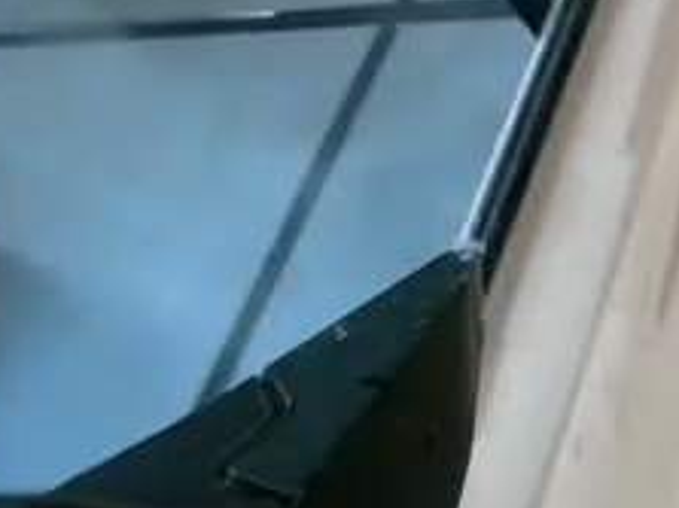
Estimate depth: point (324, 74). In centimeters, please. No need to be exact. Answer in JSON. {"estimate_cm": 260}
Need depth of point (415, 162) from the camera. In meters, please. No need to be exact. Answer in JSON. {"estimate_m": 2.20}
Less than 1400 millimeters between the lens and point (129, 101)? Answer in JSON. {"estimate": false}
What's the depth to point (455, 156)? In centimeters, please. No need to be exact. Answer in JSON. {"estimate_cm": 212}
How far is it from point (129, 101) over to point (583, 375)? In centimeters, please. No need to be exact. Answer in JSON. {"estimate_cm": 274}
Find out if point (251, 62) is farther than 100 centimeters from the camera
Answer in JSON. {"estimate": true}
